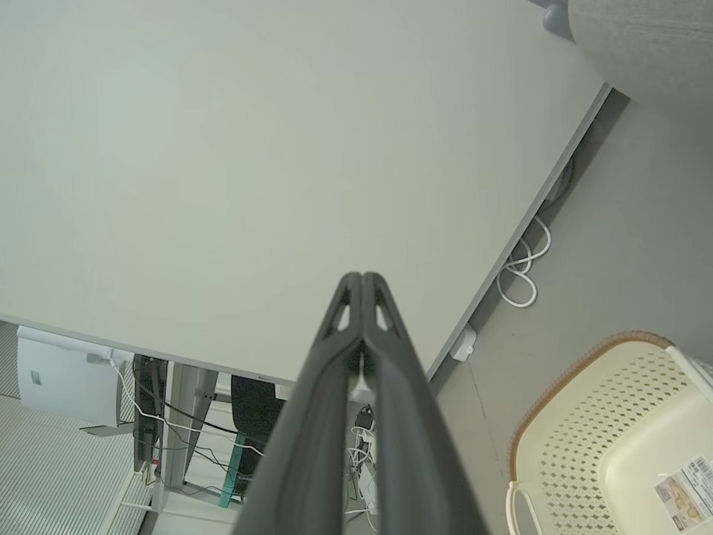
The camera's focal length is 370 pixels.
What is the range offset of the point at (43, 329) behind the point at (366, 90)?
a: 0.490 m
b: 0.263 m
b
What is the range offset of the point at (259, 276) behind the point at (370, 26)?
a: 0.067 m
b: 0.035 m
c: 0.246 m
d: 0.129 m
c
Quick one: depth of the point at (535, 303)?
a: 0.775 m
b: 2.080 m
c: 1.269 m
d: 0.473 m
a
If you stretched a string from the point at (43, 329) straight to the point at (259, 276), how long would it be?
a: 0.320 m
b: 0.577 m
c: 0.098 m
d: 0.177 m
b
